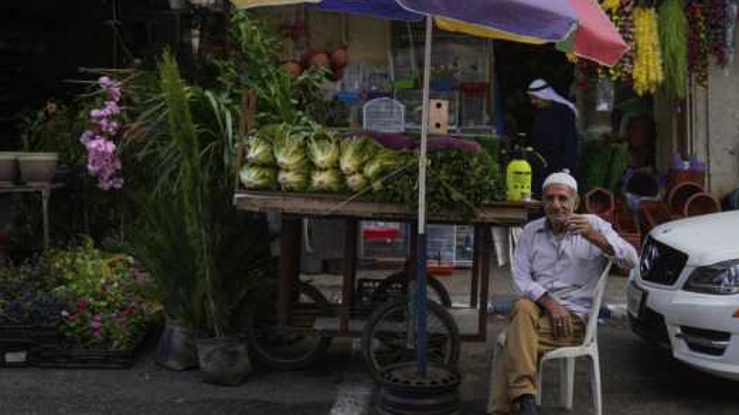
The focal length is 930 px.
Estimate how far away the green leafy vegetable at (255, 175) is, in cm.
563.7
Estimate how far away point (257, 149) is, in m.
5.660
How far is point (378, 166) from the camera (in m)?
5.516
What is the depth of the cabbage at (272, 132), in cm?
576.2
